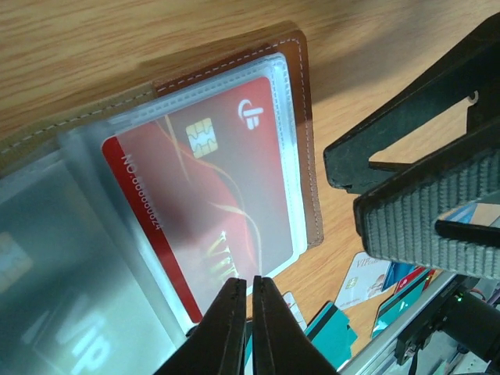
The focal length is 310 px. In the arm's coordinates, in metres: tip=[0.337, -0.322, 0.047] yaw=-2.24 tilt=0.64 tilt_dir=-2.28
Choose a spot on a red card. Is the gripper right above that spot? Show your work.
Red card: at (211, 211)
Where the gripper would land: (209, 250)
Gap right in the image ≈ 0.002 m
Gap up in the image ≈ 0.015 m
Image right, in the arm's axes = (cos(yaw), sin(yaw)) = (cos(-2.24), sin(-2.24)) = (-0.620, -0.784)
Image up, in the arm's axes = (-sin(yaw), cos(yaw)) = (0.784, -0.620)
Move = gap right × image right + gap up × image up = 0.002 × (-0.620, -0.784) + 0.015 × (0.784, -0.620) = (0.011, -0.011) m
New position = tip + move = (0.337, -0.322) + (0.011, -0.011) = (0.348, -0.333) m
Distance to move = √(0.011² + (-0.011)²) = 0.016 m
Lined up (within 0.02 m)? 0.016 < 0.02, so yes
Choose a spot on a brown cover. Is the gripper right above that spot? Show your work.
Brown cover: at (308, 156)
Where the gripper would land: (209, 250)
Gap right in the image ≈ 0.057 m
Gap up in the image ≈ 0.021 m
Image right, in the arm's axes = (cos(yaw), sin(yaw)) = (cos(-2.24), sin(-2.24)) = (-0.620, -0.784)
Image up, in the arm's axes = (-sin(yaw), cos(yaw)) = (0.784, -0.620)
Move = gap right × image right + gap up × image up = 0.057 × (-0.620, -0.784) + 0.021 × (0.784, -0.620) = (-0.019, -0.058) m
New position = tip + move = (0.337, -0.322) + (-0.019, -0.058) = (0.318, -0.380) m
Distance to move = √((-0.019)² + (-0.058)²) = 0.061 m
Lined up (within 0.02 m)? 0.061 ≥ 0.02, so no
